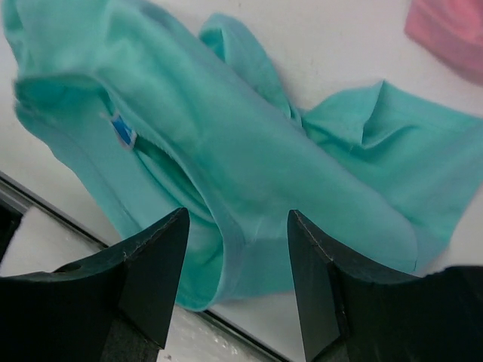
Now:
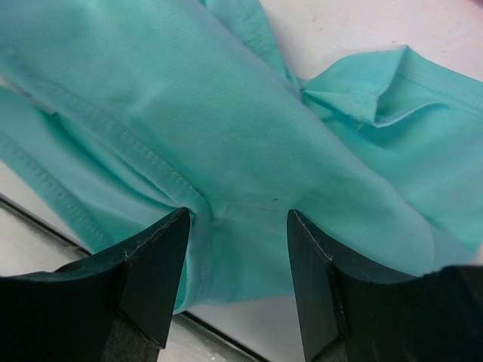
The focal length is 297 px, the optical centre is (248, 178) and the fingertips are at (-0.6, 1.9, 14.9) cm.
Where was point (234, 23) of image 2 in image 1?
[248, 72]
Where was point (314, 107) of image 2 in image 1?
[314, 133]
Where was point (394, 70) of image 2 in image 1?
[374, 102]
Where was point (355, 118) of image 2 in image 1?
[347, 141]
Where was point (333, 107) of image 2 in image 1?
[329, 133]
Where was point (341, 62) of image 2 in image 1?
[333, 97]
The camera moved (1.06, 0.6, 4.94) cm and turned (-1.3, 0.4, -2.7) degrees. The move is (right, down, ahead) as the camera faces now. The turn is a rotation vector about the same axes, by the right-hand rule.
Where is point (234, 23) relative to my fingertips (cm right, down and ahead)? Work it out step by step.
In image 1: (248, 72)
Lens distortion: small
With the camera's turn undone = (248, 72) rotated by (1.3, -0.4, 2.7) degrees = (251, 64)
Disparity in y = 64 - 23 = 41 px
Pixels from centre = 64 - 178 = -114 px
Depth = (focal length * move down - pixels from centre * move ahead) / disparity = (297 * 0.6 - (-114) * 4.94) / 41 = (178.2 - (-563.16)) / 41 = 741.36 / 41 = 18.1 cm
Right of the camera ≈ -0.8 cm
Down from the camera ≈ -9.6 cm
From the fingertips = (right, down, depth) - fingertips = (-0.8, -9.6, 18.1) - (-0.6, 1.9, 14.9) = (-0.2, -11.5, 3.2) cm
Between the fingers? no
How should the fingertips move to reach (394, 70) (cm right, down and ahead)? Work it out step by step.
In image 1: (374, 102)
Lens distortion: small
With the camera's turn undone = (374, 102) rotated by (1.3, -0.4, 2.7) degrees = (376, 101)
Disparity in y = 101 - 70 = 31 px
Pixels from centre = 101 - 178 = -77 px
Depth = (focal length * move down - pixels from centre * move ahead) / disparity = (297 * 0.6 - (-77) * 4.94) / 31 = (178.2 - (-380.38)) / 31 = 558.58 / 31 = 18.0 cm
Right of the camera ≈ 9.0 cm
Down from the camera ≈ -6.6 cm
From the fingertips = (right, down, depth) - fingertips = (9.0, -6.6, 18.0) - (-0.6, 1.9, 14.9) = (9.6, -8.5, 3.1) cm
Between the fingers? no
